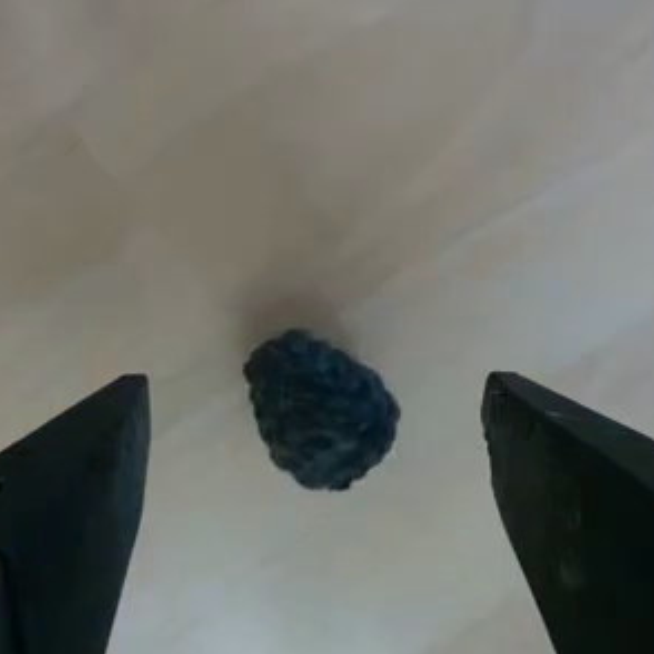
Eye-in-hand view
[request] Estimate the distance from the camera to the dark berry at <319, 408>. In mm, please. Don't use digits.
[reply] one hundred twenty-three millimetres
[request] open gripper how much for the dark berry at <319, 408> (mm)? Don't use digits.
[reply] twenty-nine millimetres
